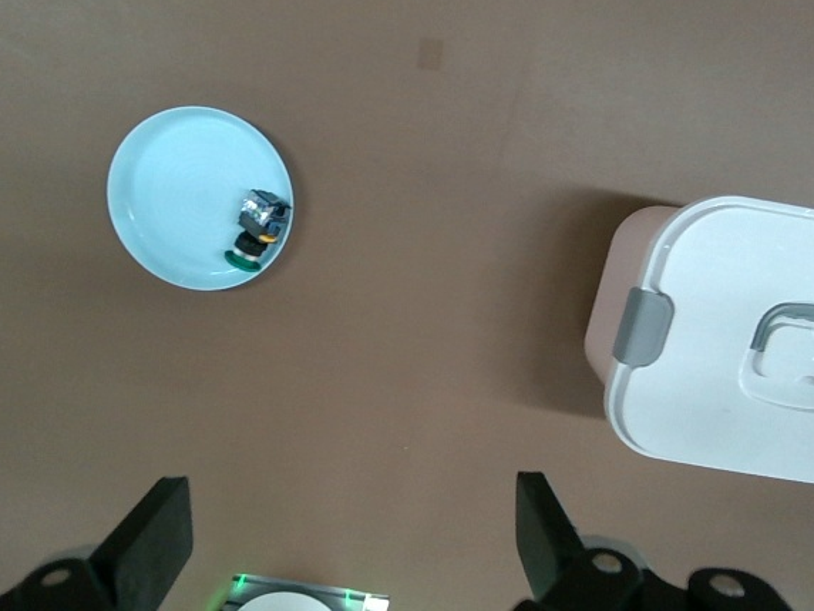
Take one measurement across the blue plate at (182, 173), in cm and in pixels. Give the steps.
Actual size ≈ 18.7 cm
Edge pixels: (132, 131), (267, 265)
Size in the image = √((267 − 132)² + (265 − 131)²) = 190 px
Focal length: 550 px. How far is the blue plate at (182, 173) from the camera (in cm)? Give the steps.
Distance = focal length × actual size / size in the image = 550 × 18.7 / 190 = 54.1 cm
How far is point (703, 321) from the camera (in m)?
0.454
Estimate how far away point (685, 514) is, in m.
0.681
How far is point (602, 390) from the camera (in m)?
0.638
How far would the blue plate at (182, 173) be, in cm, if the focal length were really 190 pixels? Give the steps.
Distance = focal length × actual size / size in the image = 190 × 18.7 / 190 = 18.7 cm
